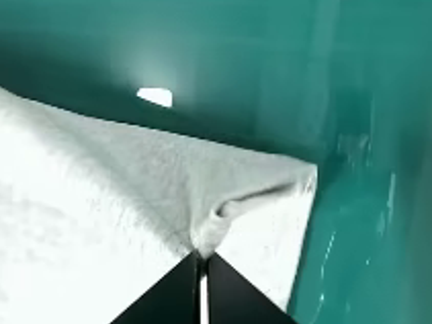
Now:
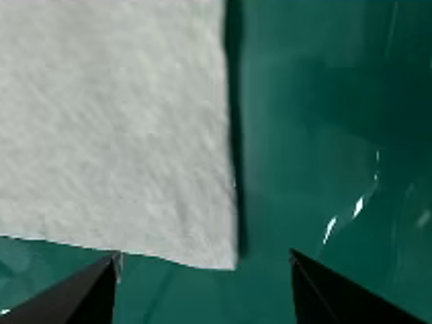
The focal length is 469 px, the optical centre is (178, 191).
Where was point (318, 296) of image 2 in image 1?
on the gripper
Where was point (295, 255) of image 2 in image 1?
on the gripper
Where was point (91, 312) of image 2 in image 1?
on the gripper
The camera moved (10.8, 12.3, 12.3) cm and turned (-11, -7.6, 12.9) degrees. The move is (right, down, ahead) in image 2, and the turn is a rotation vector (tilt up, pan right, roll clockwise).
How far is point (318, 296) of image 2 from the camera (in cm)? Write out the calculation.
Match in image 1: it moves with the camera, so can't triangulate
Depth ~ 13.2 cm
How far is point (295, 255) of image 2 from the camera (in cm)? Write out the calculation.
Match in image 1: it moves with the camera, so can't triangulate
Depth ~ 15.9 cm
